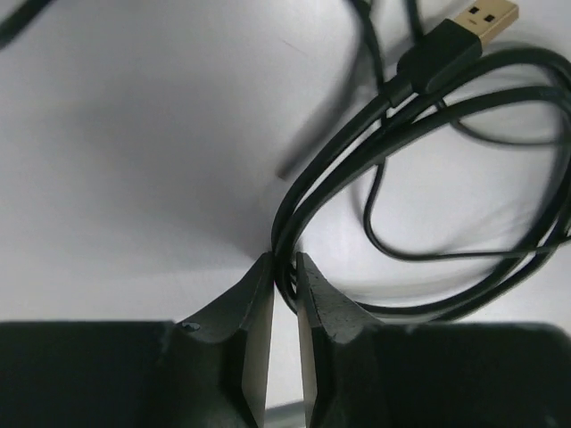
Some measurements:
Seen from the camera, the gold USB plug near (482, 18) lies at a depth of 10.0 cm.
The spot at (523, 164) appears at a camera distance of 14.4 cm.
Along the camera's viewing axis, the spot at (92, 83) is 9.9 cm out.
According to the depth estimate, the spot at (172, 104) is 10.6 cm from the camera.
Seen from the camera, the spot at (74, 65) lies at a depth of 9.6 cm.
